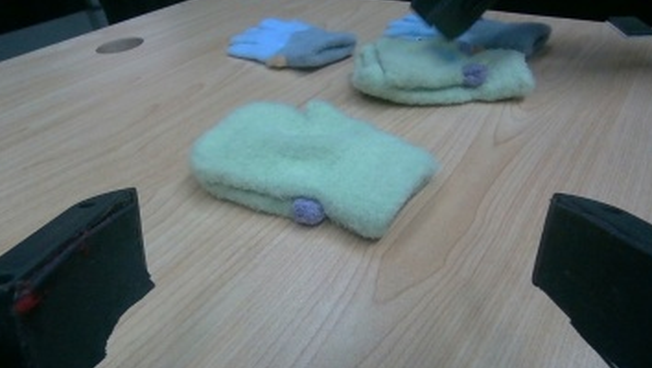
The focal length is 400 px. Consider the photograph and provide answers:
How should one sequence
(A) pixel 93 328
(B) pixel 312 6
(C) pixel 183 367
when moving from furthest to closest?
(B) pixel 312 6 > (C) pixel 183 367 > (A) pixel 93 328

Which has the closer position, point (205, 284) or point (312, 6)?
point (205, 284)

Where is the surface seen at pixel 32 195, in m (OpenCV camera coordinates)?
(-0.165, 0.007, 0.214)

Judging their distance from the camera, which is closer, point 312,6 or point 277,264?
point 277,264

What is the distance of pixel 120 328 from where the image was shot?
5.68 inches

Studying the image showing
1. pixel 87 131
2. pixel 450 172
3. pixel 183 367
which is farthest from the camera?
pixel 87 131

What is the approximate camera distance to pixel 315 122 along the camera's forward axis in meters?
0.22

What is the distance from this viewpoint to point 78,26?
1501 mm

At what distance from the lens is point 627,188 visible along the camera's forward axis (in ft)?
0.64

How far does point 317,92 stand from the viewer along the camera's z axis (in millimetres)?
295

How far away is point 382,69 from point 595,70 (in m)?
0.16

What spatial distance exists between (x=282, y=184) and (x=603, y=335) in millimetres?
132

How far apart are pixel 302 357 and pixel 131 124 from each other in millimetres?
216

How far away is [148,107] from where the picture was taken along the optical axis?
29.4 centimetres

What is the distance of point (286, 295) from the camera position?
0.15 m

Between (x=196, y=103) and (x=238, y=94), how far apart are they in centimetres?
3.2

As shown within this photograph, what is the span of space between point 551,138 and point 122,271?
0.23m

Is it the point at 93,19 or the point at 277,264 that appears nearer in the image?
the point at 277,264

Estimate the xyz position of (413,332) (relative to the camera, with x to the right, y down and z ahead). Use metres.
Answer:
(0.030, 0.052, 0.140)

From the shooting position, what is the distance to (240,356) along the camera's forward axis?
0.442ft

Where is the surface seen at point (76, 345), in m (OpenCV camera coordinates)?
(-0.043, 0.028, 0.065)

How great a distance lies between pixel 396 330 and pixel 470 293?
33 mm

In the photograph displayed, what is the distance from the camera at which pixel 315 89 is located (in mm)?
301
